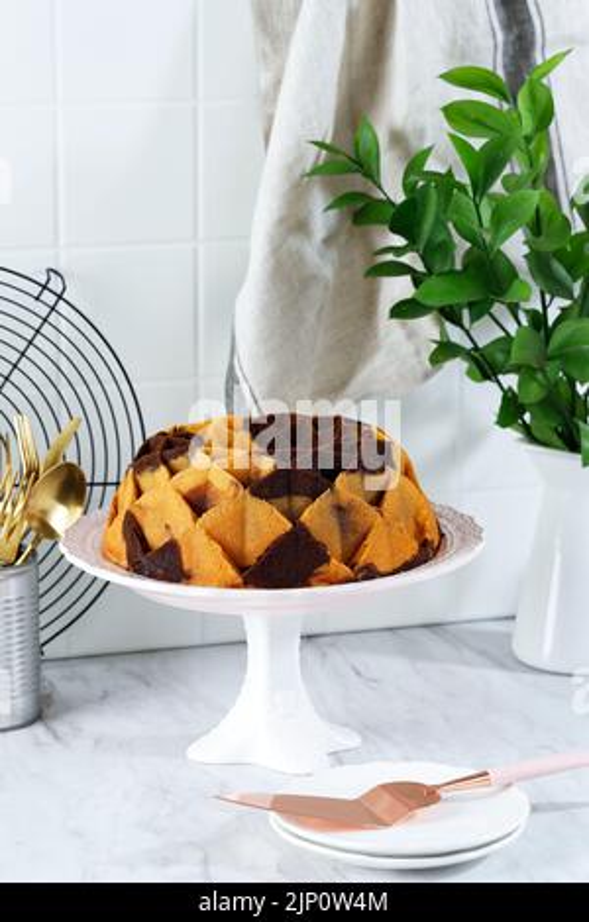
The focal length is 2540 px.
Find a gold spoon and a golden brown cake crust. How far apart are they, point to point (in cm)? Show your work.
Gold spoon: pixel (55, 505), depth ~ 189.2 cm
Golden brown cake crust: pixel (271, 505), depth ~ 179.0 cm
Gap across the image ~ 16.2 cm
Depth gap = 189.2 - 179.0 = 10.2 cm
Distance = sqrt(gap across the image**2 + depth gap**2) = sqrt(16.2**2 + 10.2**2) = 19.1 cm
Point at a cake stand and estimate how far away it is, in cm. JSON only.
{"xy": [273, 644], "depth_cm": 184.8}
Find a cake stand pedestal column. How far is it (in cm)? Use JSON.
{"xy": [273, 707], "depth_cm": 186.0}
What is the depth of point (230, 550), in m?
1.79
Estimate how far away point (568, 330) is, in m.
1.89
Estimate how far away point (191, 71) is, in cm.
198.6
